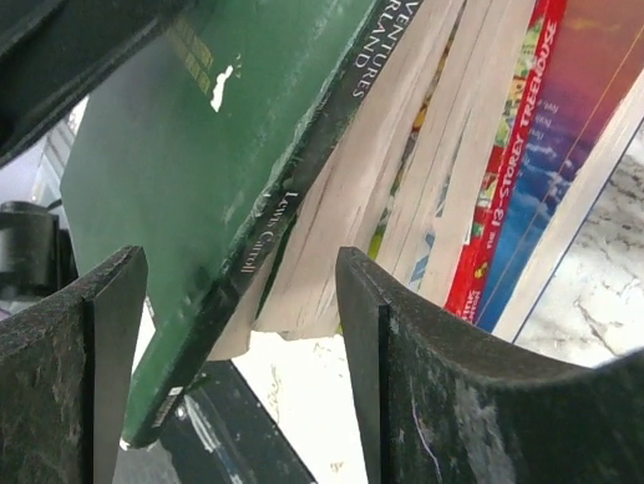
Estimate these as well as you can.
<question>Which way, and how far, should the hand shift sideways to be centered on the red book at column 551, row 6?</question>
<answer>right 13.3 centimetres</answer>
<question>What's the fingertip-to-target distance if the target is the green book at column 213, row 125?</question>
<answer>4.0 centimetres</answer>
<question>how far till the fingertips are even with the red book at column 551, row 6</question>
<answer>12.6 centimetres</answer>
